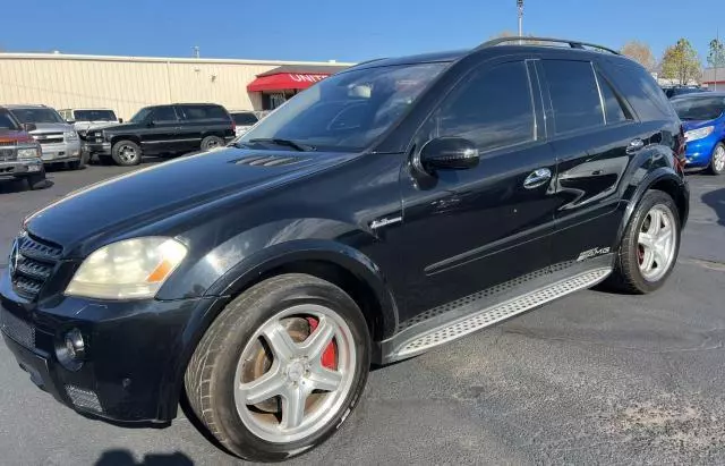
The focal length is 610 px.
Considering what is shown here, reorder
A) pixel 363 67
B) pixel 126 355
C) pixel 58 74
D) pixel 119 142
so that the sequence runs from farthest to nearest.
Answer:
pixel 58 74, pixel 119 142, pixel 363 67, pixel 126 355

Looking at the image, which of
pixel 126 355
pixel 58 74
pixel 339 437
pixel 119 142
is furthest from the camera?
pixel 58 74

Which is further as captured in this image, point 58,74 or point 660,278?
point 58,74

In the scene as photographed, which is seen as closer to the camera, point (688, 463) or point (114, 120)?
point (688, 463)

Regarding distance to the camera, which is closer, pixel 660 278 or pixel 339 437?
pixel 339 437

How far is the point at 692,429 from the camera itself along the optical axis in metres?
2.82

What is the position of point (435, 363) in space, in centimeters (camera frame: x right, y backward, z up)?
(43, -360, -77)

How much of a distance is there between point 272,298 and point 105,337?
639 mm

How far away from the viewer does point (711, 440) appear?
2.71 metres

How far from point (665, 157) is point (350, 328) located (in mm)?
3114

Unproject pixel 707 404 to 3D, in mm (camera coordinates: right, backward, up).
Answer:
(1732, -3045, -859)

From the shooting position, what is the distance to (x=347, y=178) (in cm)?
284

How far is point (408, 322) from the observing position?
10.1ft

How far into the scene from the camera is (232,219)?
8.13 ft

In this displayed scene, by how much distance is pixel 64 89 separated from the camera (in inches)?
1252

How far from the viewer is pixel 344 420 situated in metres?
2.88

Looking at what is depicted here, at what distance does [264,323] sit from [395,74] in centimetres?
190

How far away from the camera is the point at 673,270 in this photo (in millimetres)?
5391

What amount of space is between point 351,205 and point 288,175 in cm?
33

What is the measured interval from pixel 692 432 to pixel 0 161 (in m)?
12.3

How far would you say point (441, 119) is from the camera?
3246mm

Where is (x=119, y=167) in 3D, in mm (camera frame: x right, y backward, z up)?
(-7163, -17875, 1937)

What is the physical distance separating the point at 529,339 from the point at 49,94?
33416mm
